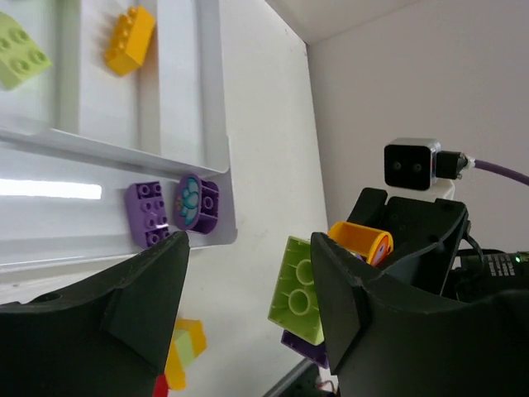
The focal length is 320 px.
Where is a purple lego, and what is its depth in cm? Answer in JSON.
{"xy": [144, 200], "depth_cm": 30.6}
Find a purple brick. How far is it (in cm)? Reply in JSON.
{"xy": [316, 353], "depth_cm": 18.2}
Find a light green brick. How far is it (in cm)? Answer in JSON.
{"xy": [22, 59], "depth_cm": 22.6}
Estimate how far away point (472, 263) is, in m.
0.279
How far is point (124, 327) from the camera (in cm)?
7.9
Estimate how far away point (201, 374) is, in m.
0.368
